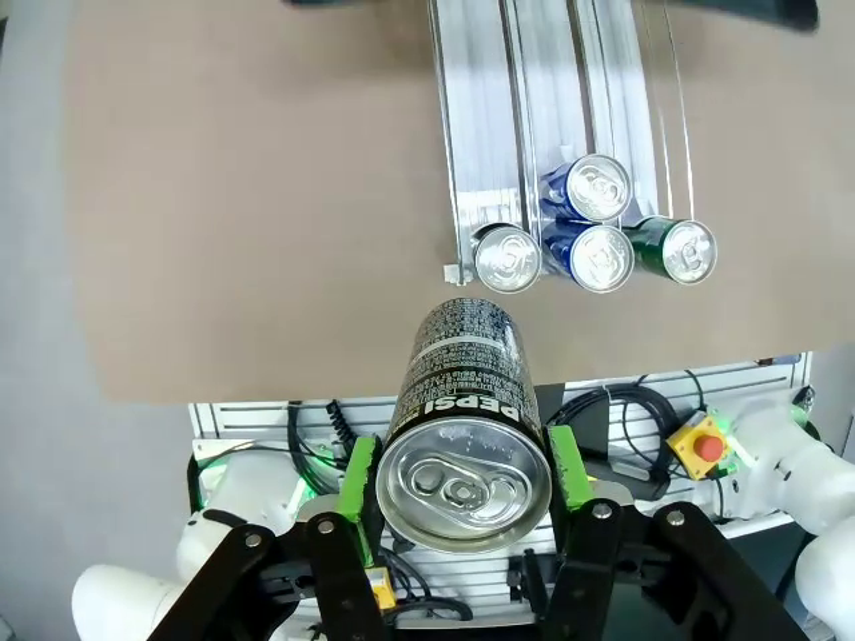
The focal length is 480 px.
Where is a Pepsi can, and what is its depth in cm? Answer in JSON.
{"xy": [461, 433], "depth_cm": 12.7}
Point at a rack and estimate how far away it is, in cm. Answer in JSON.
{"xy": [535, 120], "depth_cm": 45.2}
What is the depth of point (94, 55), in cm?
44.7
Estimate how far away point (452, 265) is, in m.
0.49
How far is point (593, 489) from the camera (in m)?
0.11
